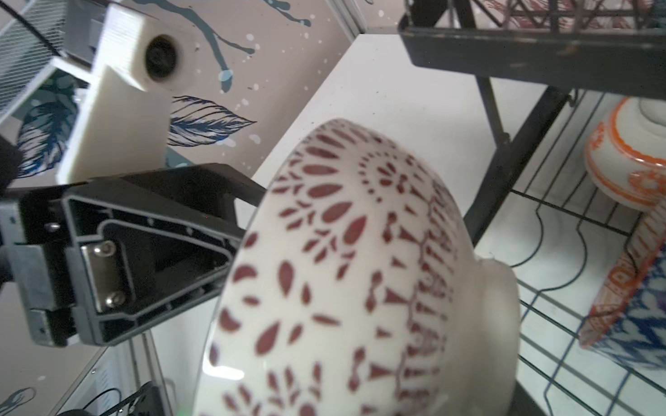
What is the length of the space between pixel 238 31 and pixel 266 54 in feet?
0.207

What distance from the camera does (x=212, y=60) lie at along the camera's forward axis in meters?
0.605

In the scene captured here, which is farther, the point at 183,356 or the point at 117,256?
the point at 183,356

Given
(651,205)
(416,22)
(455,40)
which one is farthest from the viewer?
(651,205)

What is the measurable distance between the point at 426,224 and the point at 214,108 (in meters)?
0.656

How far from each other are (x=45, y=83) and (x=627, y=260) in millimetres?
756

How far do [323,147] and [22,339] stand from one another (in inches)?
30.88

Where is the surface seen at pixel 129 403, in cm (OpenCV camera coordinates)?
(-30.8, 28.1, 52.7)

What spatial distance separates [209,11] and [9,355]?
0.657m

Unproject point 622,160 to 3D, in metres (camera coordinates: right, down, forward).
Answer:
(0.231, -0.035, 0.213)

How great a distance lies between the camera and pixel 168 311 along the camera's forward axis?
0.475 feet

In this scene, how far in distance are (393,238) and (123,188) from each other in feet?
0.435

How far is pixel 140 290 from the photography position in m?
0.150

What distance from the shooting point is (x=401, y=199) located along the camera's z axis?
6.7 cm

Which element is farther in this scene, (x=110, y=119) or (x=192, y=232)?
(x=110, y=119)

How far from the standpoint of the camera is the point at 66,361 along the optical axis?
65.7 centimetres

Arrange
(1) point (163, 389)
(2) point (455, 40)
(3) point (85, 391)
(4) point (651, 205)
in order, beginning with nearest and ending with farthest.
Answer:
(2) point (455, 40), (4) point (651, 205), (1) point (163, 389), (3) point (85, 391)

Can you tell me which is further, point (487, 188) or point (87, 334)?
point (487, 188)

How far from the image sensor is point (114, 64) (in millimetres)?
150

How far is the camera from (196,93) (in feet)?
2.006

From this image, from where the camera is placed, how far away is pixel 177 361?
20.84 inches

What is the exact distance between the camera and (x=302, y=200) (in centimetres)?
6.3

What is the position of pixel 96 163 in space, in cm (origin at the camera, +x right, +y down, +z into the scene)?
(-11.4, -2.1, 16.6)
